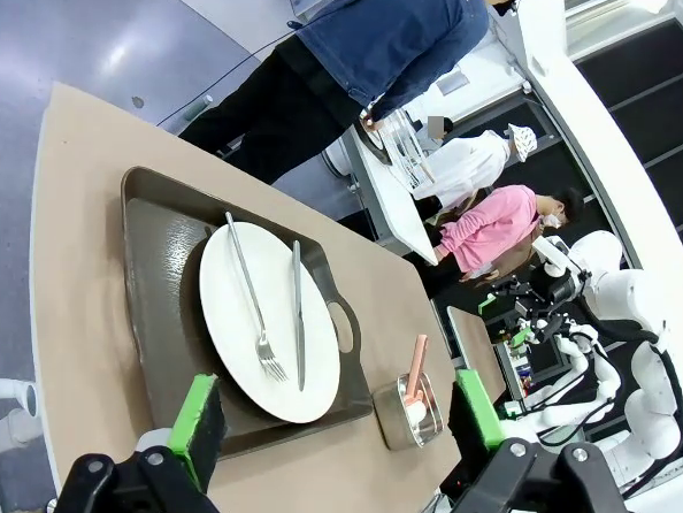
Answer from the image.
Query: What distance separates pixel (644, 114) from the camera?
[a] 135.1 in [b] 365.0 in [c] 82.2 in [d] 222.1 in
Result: [a]
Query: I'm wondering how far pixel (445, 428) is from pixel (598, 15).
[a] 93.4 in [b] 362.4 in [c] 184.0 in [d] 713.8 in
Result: [c]
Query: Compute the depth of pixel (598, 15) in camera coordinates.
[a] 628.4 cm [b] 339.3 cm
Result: [b]
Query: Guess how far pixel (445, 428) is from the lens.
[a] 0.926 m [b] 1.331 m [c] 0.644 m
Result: [a]
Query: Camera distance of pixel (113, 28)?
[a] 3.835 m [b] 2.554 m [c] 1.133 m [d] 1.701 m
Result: [d]
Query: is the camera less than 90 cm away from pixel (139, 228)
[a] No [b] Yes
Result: [b]
